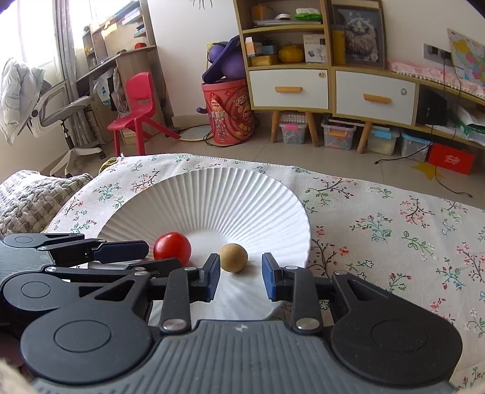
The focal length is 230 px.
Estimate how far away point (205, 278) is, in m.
0.10
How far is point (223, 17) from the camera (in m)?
0.94
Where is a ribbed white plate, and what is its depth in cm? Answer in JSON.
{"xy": [218, 207], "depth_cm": 24.8}
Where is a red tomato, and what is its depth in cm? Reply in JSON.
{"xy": [172, 245], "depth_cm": 18.7}
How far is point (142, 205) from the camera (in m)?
0.25
